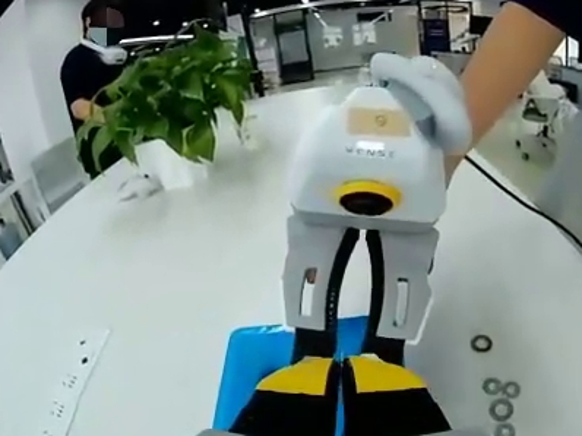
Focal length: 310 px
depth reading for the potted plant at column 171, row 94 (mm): 491
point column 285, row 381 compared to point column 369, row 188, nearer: point column 285, row 381
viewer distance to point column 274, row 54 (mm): 5515
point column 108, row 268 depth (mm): 434
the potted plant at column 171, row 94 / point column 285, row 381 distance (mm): 528
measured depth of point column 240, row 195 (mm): 558
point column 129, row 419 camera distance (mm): 209
